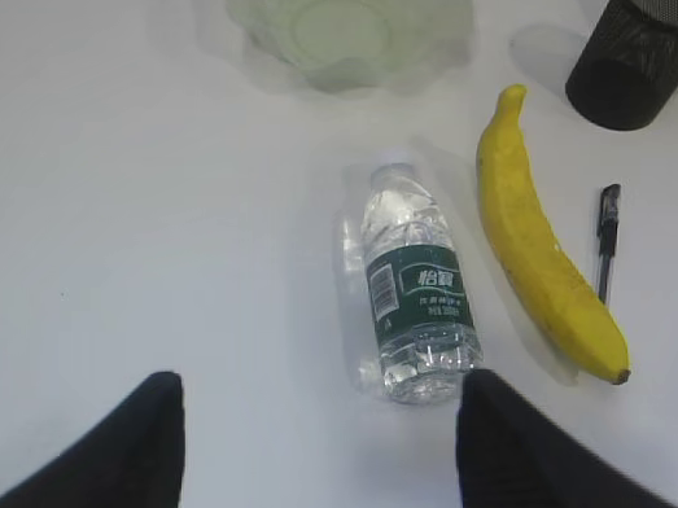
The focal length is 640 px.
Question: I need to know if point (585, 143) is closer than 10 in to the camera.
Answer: nope

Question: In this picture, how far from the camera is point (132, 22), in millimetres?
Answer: around 556 mm

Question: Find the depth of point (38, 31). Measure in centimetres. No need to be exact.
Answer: around 54 cm

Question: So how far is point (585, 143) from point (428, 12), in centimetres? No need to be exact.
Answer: around 18 cm

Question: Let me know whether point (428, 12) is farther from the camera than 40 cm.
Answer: yep

